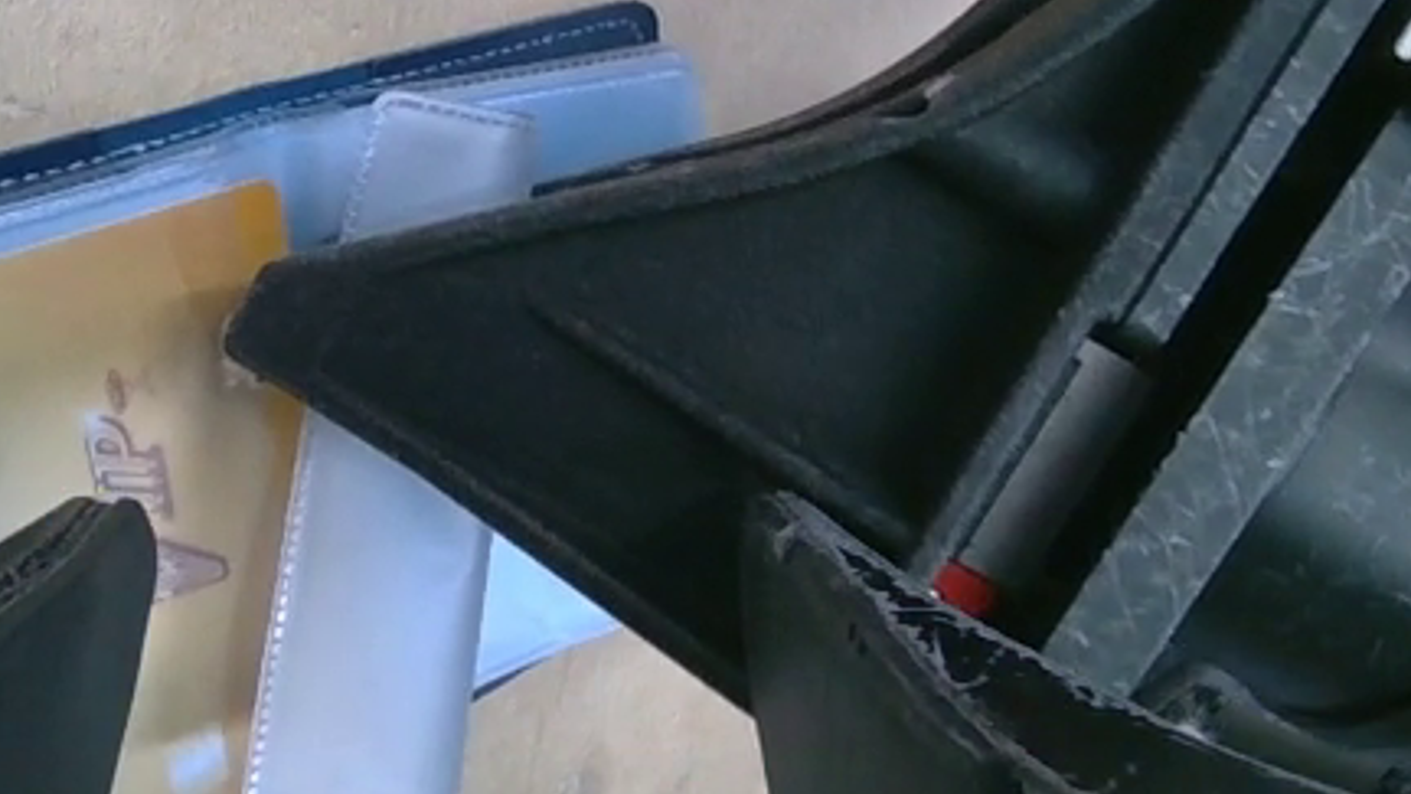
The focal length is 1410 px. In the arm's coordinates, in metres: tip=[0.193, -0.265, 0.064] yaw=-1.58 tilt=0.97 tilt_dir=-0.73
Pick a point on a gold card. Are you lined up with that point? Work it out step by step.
Gold card: at (60, 393)
Going straight down, the gripper lands at: (160, 425)
Error right in the picture ≈ -0.019 m
Error up in the picture ≈ 0.009 m
Picture right, in the arm's axes = (cos(yaw), sin(yaw)) = (cos(-1.58), sin(-1.58)) = (-0.009, -1.000)
Picture up, in the arm's axes = (-sin(yaw), cos(yaw)) = (1.000, -0.009)
Move = error right * picture right + error up * picture up = -0.019 * (-0.009, -1.000) + 0.009 * (1.000, -0.009) = (0.009, 0.019) m
Goal = tip + move = (0.193, -0.265) + (0.009, 0.019) = (0.202, -0.246) m
Length of the move = sqrt(0.009^2 + 0.019^2) = 0.021 m
Lined up (within 0.02 m)? 0.021 >= 0.02, so no
